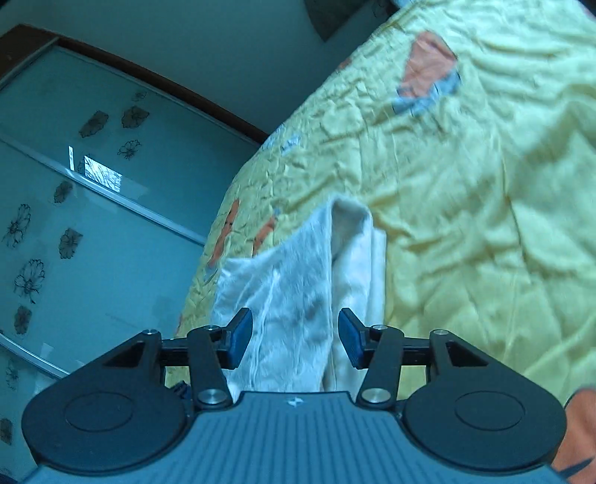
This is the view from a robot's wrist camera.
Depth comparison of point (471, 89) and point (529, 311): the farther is point (471, 89).
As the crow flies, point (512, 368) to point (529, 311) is 29 millimetres.
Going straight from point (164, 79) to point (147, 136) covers 453 millimetres.
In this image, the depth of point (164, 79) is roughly 1321 millimetres.
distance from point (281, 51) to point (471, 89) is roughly 1298 millimetres
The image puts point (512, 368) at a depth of 94 millimetres.
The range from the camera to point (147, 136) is 1218 millimetres.
